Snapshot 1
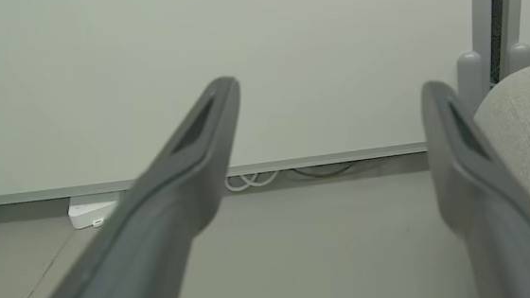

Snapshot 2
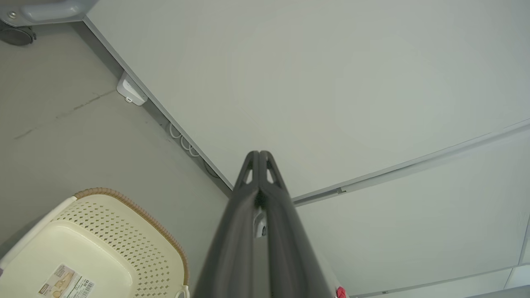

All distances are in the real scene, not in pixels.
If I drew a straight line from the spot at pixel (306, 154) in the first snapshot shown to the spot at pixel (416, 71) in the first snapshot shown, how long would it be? Approximately 24.2cm
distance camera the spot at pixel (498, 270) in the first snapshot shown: Approximately 6.6cm
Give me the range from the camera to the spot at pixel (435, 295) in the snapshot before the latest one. Approximately 64.6cm
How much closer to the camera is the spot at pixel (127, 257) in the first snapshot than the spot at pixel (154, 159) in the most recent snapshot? 59.4cm
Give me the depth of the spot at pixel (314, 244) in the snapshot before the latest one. Approximately 77.4cm
